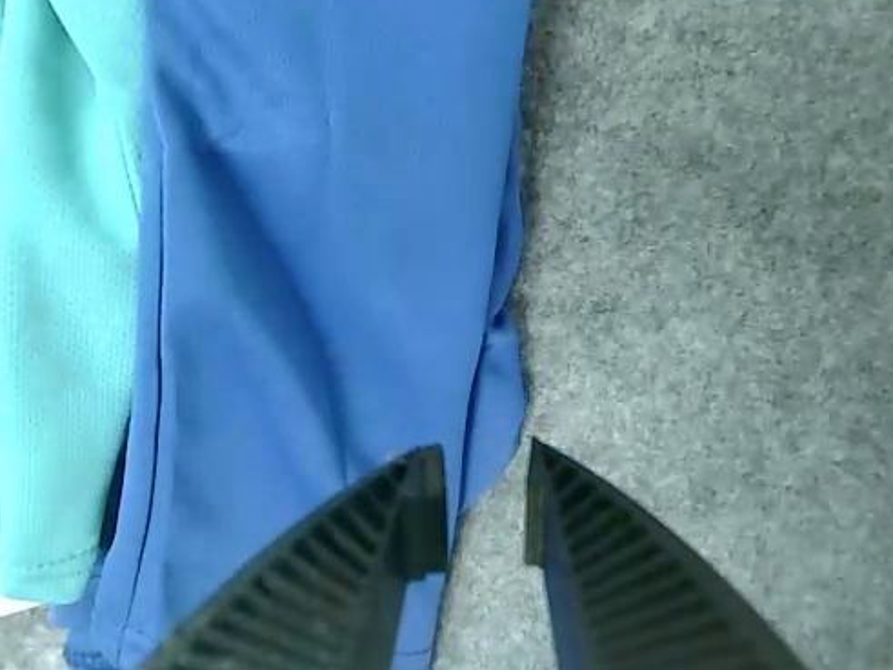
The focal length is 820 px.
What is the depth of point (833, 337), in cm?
23.7
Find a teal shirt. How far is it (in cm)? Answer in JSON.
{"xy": [28, 6], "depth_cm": 16.0}
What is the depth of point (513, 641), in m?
0.251
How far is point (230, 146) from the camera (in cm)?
17.1
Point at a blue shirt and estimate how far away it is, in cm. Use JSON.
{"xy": [331, 233], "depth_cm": 18.5}
